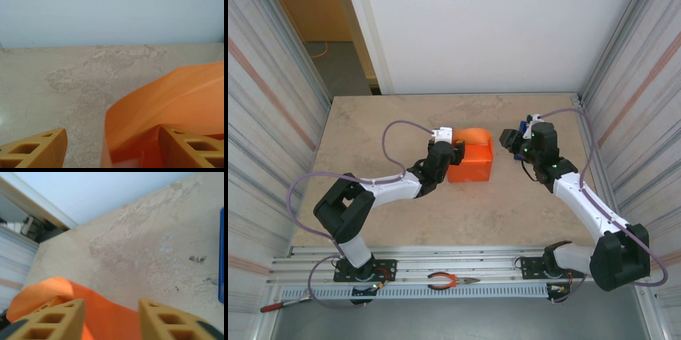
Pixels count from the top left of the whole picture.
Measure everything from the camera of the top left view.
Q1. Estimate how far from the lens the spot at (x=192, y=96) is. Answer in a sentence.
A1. Along the camera's viewing axis, the spot at (x=192, y=96) is 8.6 centimeters out.

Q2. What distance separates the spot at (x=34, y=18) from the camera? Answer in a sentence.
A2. The range from the camera to the spot at (x=34, y=18) is 41.4 centimeters.

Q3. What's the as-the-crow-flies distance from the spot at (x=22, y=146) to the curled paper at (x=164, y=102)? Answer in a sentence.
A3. The distance from the spot at (x=22, y=146) to the curled paper at (x=164, y=102) is 8.4 centimeters.

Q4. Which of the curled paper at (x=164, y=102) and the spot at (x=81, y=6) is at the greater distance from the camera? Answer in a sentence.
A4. Looking at the curled paper at (x=164, y=102) and the spot at (x=81, y=6), the one further back is the spot at (x=81, y=6).

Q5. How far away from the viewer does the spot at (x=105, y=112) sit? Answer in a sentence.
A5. The spot at (x=105, y=112) has a depth from the camera of 28.2 centimeters.

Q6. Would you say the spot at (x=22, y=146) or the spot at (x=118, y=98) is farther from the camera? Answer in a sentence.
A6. Between the spot at (x=118, y=98) and the spot at (x=22, y=146), the one that lies farther from the camera is the spot at (x=118, y=98).

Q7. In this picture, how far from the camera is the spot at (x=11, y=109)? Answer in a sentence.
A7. The picture puts the spot at (x=11, y=109) at a depth of 26.9 centimeters.

